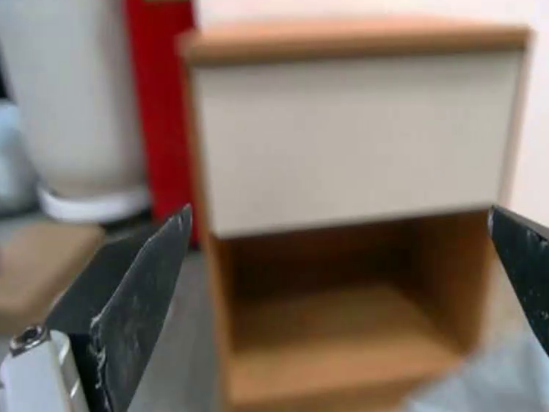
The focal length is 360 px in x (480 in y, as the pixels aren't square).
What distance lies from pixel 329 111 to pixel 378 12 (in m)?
0.363

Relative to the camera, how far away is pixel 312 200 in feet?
1.351

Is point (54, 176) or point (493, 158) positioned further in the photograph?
point (54, 176)

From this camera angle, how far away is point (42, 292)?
81.1 centimetres

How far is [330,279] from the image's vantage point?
28.44 inches

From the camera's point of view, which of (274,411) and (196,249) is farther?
(196,249)

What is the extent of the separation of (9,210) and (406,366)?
1230 millimetres

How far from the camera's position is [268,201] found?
1.347ft

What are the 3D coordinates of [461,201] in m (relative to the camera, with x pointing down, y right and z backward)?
(-0.004, 0.226, -0.419)

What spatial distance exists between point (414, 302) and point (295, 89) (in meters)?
0.425

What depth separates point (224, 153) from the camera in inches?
15.45

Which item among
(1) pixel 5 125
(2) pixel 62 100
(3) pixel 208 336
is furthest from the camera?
(1) pixel 5 125

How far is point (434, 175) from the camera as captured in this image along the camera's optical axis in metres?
0.407

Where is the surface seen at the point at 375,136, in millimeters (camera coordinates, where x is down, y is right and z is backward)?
(-58, 112, -391)

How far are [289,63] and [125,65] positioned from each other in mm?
710

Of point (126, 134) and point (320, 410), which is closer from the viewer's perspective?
point (320, 410)

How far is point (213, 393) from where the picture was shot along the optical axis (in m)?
0.625

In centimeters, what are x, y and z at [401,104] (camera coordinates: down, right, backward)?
(-8.3, 13.8, -38.1)

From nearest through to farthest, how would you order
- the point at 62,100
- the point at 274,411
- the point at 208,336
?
the point at 274,411
the point at 208,336
the point at 62,100

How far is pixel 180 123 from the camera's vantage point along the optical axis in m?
0.859

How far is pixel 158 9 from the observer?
0.784 m

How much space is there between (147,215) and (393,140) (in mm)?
876

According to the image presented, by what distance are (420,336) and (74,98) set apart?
2.855 ft
